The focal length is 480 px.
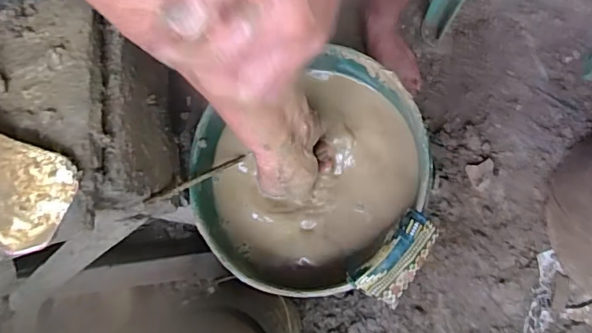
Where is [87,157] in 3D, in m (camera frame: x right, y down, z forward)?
(-0.133, -0.009, 0.344)

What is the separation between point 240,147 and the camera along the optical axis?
45.5cm

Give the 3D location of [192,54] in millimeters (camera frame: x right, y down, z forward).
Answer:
(-49, -57, 246)

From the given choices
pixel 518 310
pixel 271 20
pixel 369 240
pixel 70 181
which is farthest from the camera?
pixel 518 310

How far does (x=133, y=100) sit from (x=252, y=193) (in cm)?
12.9

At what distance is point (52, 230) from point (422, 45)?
67.9cm

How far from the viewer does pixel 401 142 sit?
43.4 cm

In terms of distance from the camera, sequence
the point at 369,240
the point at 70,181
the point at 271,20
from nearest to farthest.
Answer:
the point at 271,20
the point at 70,181
the point at 369,240

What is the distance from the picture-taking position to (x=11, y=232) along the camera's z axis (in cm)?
33.9

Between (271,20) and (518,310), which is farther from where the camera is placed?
(518,310)

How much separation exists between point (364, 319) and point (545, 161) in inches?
15.60

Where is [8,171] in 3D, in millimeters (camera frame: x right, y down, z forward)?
(-177, 0, 340)

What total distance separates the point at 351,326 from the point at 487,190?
0.312m

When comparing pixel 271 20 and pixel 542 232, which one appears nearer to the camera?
pixel 271 20

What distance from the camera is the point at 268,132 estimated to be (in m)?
0.350

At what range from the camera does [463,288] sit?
0.774 meters

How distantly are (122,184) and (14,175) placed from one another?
61 mm

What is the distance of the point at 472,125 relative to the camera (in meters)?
0.803

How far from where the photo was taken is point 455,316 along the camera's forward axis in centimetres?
77.2

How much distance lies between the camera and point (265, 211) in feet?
1.449

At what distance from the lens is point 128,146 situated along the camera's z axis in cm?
36.2

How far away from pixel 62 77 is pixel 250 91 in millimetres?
174

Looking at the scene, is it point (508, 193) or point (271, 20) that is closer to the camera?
point (271, 20)
